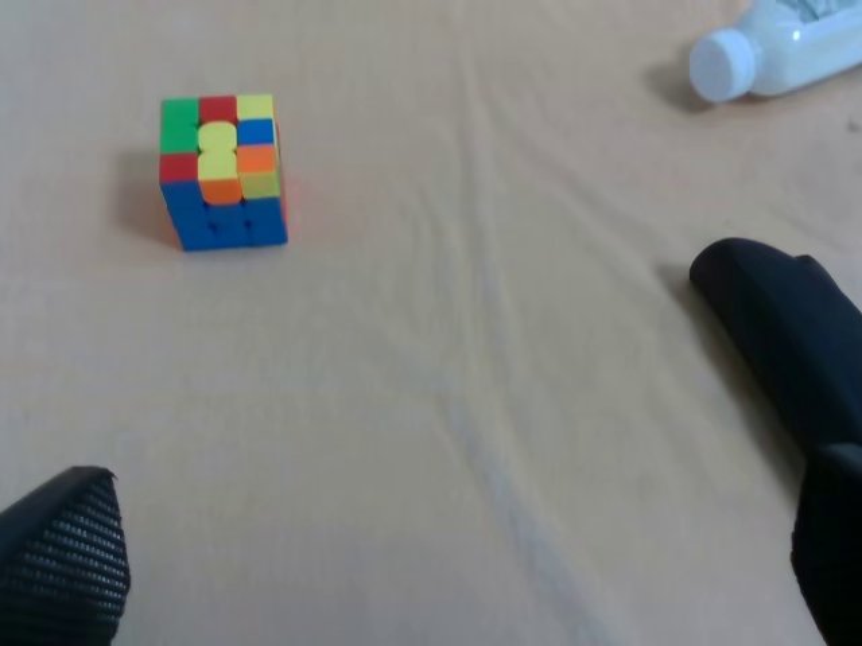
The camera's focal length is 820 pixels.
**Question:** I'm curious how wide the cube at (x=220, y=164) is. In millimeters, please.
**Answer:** 58 mm

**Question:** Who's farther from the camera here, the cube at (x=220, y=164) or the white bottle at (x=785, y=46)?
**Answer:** the white bottle

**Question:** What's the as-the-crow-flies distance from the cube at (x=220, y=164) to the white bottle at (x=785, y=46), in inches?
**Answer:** 13.4 in

